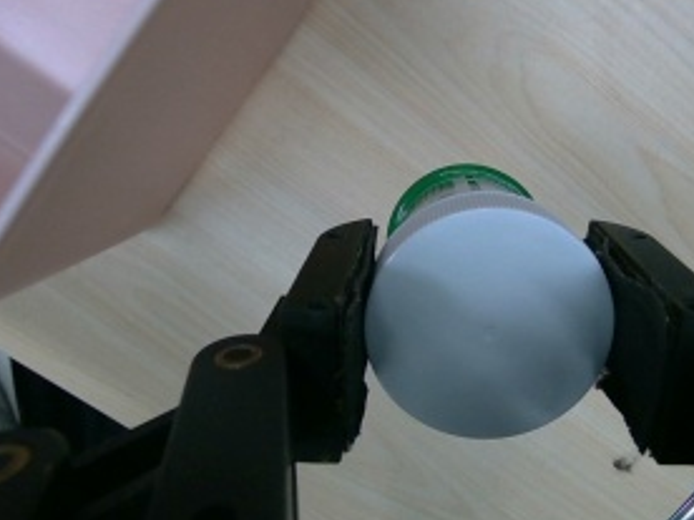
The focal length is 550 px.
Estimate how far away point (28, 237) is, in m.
0.13
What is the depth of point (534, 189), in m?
0.25
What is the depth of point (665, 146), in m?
0.25
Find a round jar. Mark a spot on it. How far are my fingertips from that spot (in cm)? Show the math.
Where the fingertips would meet: pixel (474, 259), depth ≈ 11.2 cm
Round jar: pixel (484, 302), depth ≈ 8.0 cm
Forward = object depth − fingertip depth = 8.0 − 11.2 = -3.2 cm
Right of the fingertips ≈ -0.1 cm
Down from the fingertips ≈ 0.4 cm
Straight-line distance = √(forward² + right² + down²) = √((-3.2)² + (-0.1)² + 0.4²) = 3.2 cm
